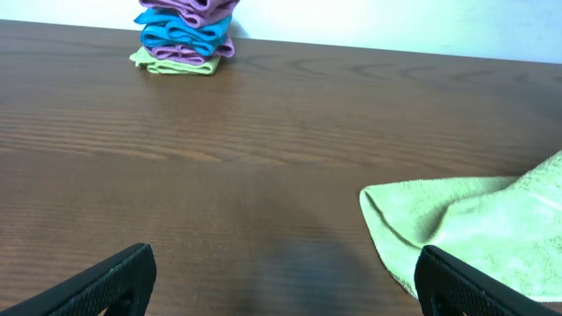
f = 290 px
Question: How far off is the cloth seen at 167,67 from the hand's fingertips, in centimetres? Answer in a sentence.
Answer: The distance from the fingertips to the cloth seen at 167,67 is 42.3 centimetres.

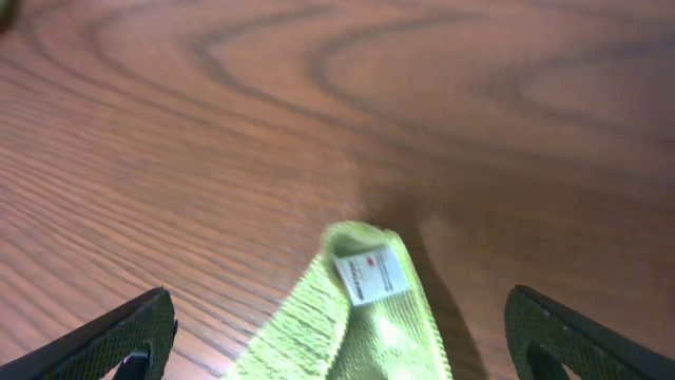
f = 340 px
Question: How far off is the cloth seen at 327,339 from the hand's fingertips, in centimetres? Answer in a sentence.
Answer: The distance from the fingertips to the cloth seen at 327,339 is 5.2 centimetres.

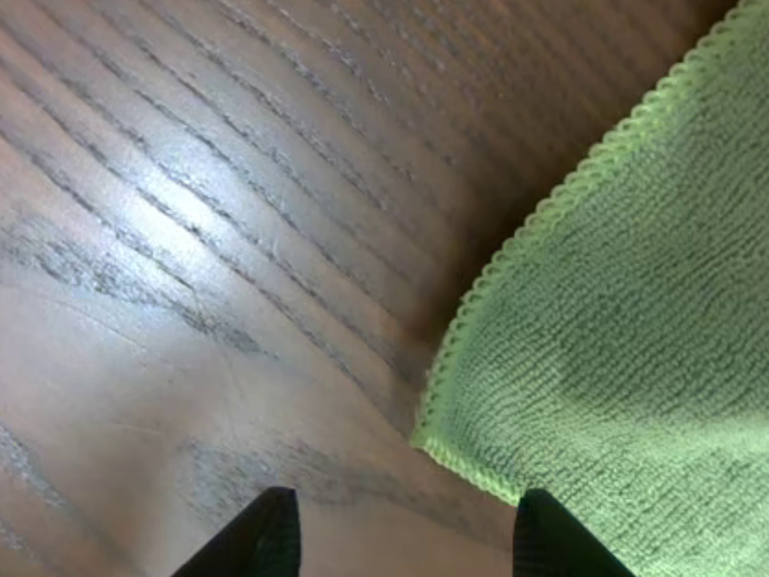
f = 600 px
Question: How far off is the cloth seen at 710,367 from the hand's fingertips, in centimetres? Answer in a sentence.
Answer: The distance from the fingertips to the cloth seen at 710,367 is 7.1 centimetres.

